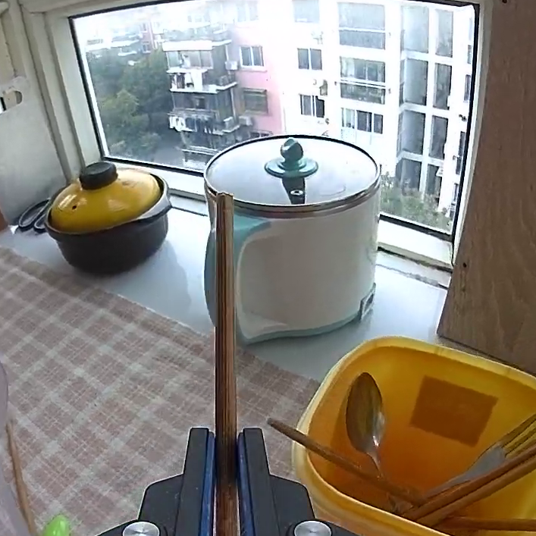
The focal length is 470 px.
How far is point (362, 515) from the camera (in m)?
0.187
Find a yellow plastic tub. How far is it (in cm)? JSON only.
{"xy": [446, 400], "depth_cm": 26.6}
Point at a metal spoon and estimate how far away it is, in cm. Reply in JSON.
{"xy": [362, 411], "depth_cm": 27.0}
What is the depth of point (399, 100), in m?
0.465
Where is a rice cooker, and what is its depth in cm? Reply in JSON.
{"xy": [303, 195], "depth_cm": 37.8}
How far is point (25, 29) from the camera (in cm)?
62.3
